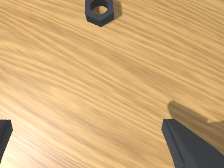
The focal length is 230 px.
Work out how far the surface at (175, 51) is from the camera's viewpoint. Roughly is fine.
I'd say 31 cm.
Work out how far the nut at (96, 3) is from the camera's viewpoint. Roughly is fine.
I'd say 32 cm.
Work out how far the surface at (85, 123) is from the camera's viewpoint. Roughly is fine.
I'd say 29 cm.
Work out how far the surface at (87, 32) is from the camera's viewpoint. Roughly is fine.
I'd say 32 cm.
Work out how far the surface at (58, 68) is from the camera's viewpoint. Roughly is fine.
I'd say 31 cm.
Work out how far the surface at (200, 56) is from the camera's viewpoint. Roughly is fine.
I'd say 31 cm.
